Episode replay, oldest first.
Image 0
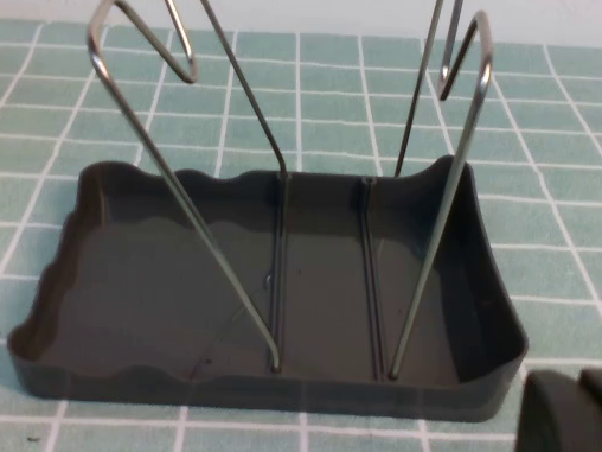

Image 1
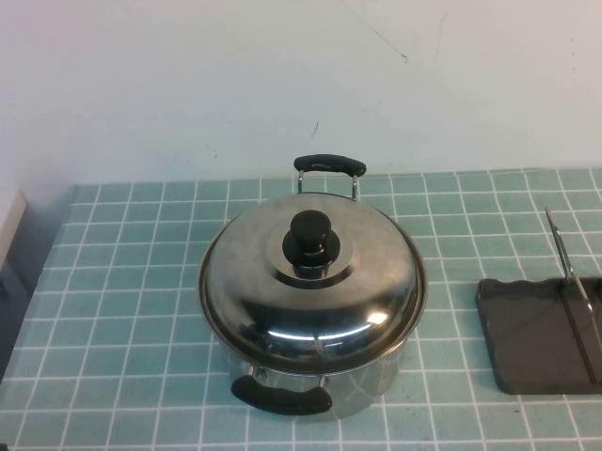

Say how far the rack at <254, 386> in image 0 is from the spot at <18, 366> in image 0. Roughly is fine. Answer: Around 10 centimeters.
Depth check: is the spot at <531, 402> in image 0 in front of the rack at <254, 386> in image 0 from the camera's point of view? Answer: yes
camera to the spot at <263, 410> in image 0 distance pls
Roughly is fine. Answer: It's 31 centimeters away.
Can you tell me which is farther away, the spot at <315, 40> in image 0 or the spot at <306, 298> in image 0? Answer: The spot at <315, 40> in image 0 is the farther one.
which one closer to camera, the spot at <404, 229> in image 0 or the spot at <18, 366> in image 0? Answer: Pretty sure it's the spot at <18, 366> in image 0.
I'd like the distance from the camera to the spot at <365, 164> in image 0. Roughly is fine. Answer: I'd estimate 45 centimeters.
